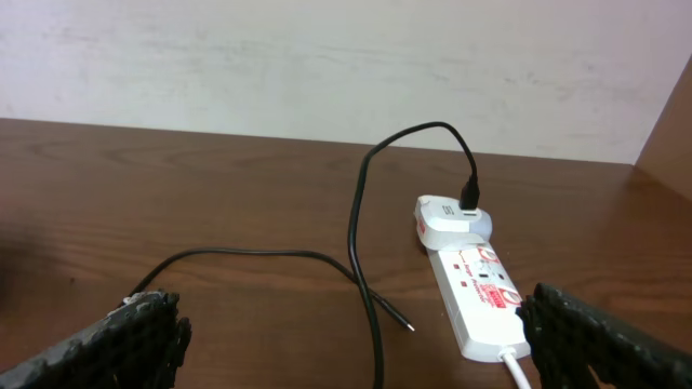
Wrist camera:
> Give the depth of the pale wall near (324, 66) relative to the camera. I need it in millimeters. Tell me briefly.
Looking through the camera, the pale wall near (324, 66) is about 542 millimeters away.
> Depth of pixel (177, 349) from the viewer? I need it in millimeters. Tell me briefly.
The camera is separated from pixel (177, 349) by 93 millimeters.
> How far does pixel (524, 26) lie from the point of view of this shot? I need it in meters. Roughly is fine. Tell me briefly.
From the viewpoint of this photo, pixel (524, 26) is 0.52 meters away.
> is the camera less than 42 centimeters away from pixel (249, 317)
yes
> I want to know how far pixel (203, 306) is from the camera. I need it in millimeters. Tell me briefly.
The camera is separated from pixel (203, 306) by 290 millimeters.
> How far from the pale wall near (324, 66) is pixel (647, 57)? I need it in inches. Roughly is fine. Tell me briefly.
A string stretched from pixel (647, 57) to the pale wall near (324, 66) would measure 20 inches.
